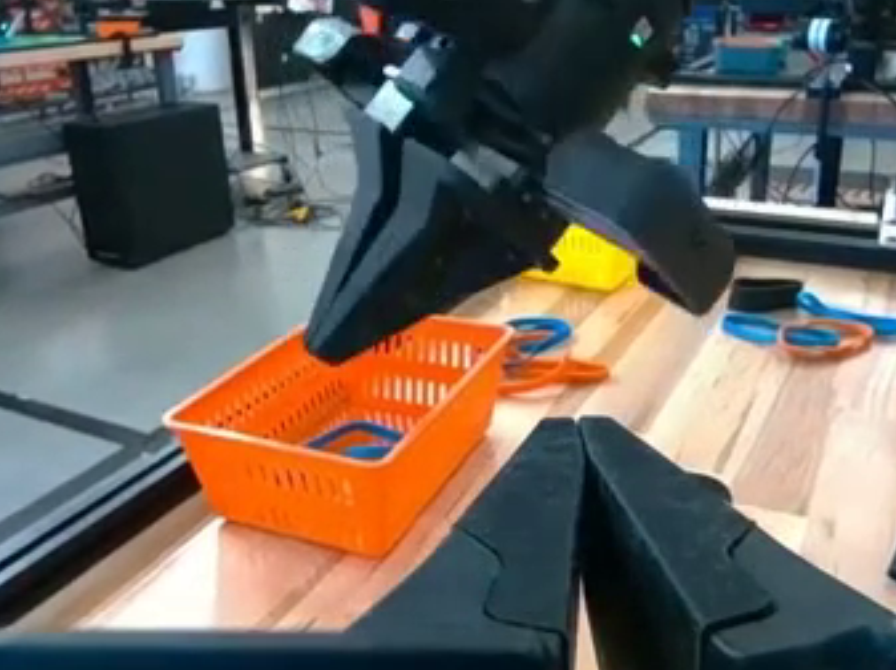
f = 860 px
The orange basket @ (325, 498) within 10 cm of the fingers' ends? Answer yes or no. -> no
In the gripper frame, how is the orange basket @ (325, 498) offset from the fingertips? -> left by 8.5 cm, down by 14.0 cm, forward by 21.2 cm
